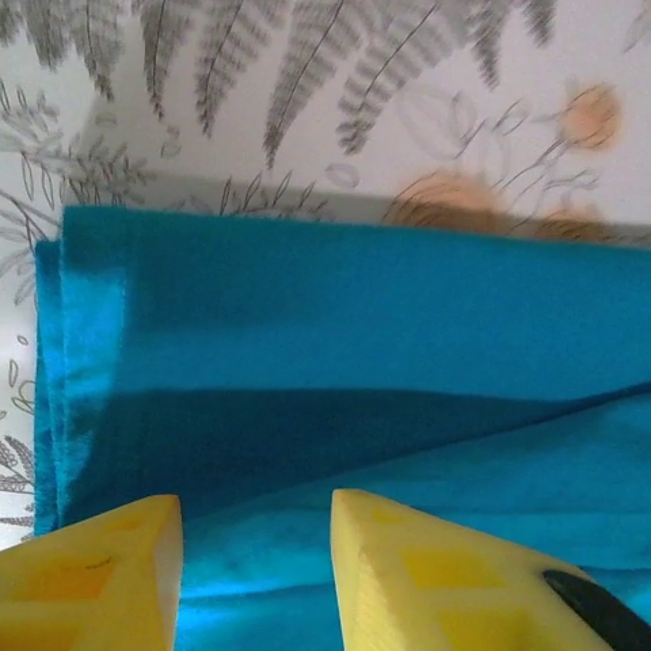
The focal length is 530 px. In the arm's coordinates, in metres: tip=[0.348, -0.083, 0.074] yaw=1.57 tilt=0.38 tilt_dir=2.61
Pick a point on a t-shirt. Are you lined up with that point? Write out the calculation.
T-shirt: pixel (351, 326)
Spot straight below the gripper: (221, 436)
Offset right in the picture ≈ 0.034 m
Offset up in the picture ≈ 0.028 m
Picture right, in the arm's axes = (cos(yaw), sin(yaw)) = (cos(1.57), sin(1.57)) = (0.001, 1.000)
Picture up, in the arm's axes = (-sin(yaw), cos(yaw)) = (-1.000, 0.001)
Move = offset right × picture right + offset up × picture up = 0.034 × (0.001, 1.000) + 0.028 × (-1.000, 0.001) = (-0.028, 0.034) m
Target = tip + move = (0.348, -0.083) + (-0.028, 0.034) = (0.320, -0.049) m
Length of the move = √((-0.028)² + 0.034²) = 0.044 m
Lined up (within 0.02 m)? 0.044 ≥ 0.02, so no
